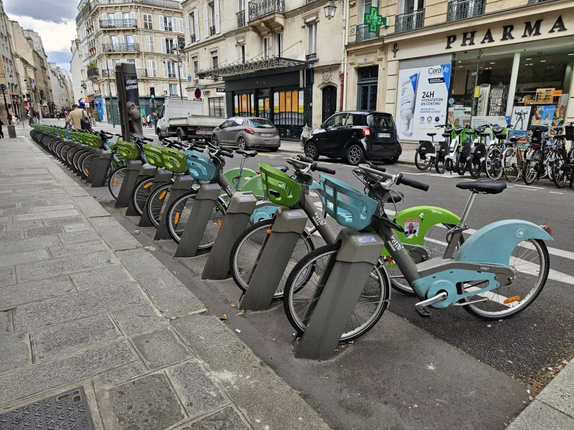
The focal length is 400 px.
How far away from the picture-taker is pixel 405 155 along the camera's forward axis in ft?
50.4

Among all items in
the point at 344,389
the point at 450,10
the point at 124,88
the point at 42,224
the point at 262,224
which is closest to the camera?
the point at 344,389

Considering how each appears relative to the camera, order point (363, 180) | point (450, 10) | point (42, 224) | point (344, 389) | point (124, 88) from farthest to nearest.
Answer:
point (450, 10), point (124, 88), point (42, 224), point (363, 180), point (344, 389)

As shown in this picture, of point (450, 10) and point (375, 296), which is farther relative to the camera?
point (450, 10)

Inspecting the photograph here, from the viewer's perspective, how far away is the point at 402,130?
17797mm

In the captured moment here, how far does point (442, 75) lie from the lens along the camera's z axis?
52.7 ft

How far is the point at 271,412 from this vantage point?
200 centimetres

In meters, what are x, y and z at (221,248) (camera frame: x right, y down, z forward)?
(-0.60, 0.31, 3.61)

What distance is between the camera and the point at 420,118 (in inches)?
672

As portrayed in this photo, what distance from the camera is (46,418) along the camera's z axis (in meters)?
1.91

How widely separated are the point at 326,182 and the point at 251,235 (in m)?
1.01

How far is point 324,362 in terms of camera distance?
2512 mm

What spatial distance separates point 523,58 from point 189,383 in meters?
16.2

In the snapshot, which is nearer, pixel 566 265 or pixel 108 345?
pixel 108 345

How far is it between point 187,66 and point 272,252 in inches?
1378

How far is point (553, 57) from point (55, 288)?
16.0m

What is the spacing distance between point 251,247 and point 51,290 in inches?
65.9

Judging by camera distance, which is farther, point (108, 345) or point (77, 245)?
point (77, 245)

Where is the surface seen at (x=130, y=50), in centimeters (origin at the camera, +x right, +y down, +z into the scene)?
(-2088, -2187, 5312)

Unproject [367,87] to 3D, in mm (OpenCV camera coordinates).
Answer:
(3882, -6131, 19188)

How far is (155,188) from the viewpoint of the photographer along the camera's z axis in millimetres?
5102

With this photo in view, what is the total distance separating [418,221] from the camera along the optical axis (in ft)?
10.6

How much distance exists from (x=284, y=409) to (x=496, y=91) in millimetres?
16092
